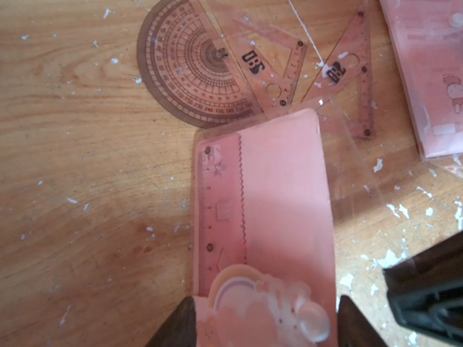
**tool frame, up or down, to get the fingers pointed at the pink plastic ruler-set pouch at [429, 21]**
Up.

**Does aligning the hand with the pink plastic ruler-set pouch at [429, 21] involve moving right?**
Yes.

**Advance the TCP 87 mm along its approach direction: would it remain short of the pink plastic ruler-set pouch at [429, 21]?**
Yes.

